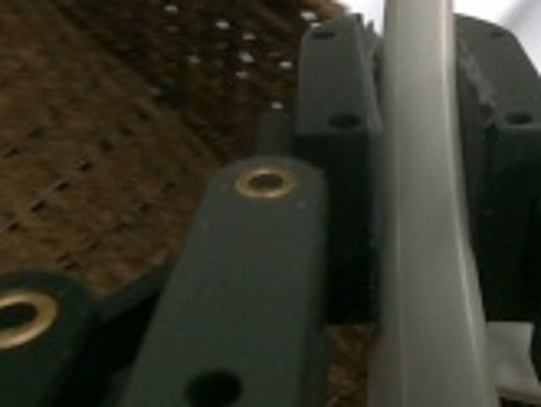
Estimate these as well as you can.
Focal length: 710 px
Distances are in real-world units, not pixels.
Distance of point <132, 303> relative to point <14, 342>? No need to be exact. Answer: approximately 15 mm
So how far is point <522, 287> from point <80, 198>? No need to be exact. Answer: approximately 217 mm
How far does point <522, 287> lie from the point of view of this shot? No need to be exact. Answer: approximately 90 mm
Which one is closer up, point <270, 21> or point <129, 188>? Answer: point <270, 21>
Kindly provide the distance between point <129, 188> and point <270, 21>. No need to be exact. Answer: approximately 107 mm
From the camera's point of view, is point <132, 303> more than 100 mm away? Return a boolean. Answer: false
